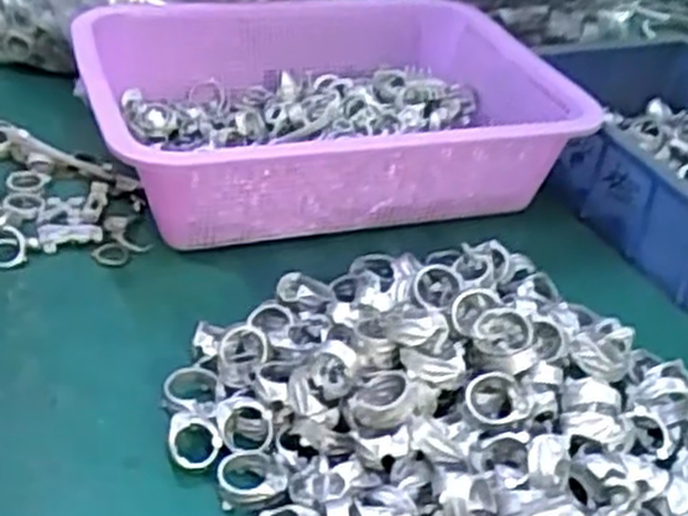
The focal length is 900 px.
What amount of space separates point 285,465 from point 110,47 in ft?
1.220

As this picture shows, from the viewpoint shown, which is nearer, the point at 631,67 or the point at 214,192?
the point at 214,192

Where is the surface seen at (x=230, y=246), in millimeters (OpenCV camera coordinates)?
(-67, -7, 531)

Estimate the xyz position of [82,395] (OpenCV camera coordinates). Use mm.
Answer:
(-122, 64, 420)

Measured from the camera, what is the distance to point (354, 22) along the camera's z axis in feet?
2.238

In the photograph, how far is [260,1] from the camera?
647 millimetres

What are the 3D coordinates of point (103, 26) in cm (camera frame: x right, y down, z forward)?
(-16.5, -15.8, 61.2)

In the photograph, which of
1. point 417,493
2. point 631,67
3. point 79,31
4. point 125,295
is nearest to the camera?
point 417,493

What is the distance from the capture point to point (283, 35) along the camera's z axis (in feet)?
2.189

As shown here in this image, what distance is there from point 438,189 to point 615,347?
0.515 ft

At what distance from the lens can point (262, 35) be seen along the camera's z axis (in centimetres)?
66.3

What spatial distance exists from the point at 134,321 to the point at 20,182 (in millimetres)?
145

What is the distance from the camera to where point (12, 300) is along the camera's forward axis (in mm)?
475

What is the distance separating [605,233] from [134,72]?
1.178 ft

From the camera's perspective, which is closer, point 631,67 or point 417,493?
point 417,493

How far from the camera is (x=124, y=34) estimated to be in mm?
624

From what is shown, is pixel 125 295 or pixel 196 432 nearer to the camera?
pixel 196 432

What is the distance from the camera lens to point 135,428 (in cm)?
40.7

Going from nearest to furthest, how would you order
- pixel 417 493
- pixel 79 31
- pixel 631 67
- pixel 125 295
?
pixel 417 493, pixel 125 295, pixel 79 31, pixel 631 67

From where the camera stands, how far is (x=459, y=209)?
1.883ft

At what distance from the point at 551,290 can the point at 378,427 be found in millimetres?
188

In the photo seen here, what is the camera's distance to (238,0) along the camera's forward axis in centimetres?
65.0

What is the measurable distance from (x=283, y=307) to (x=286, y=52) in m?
0.297
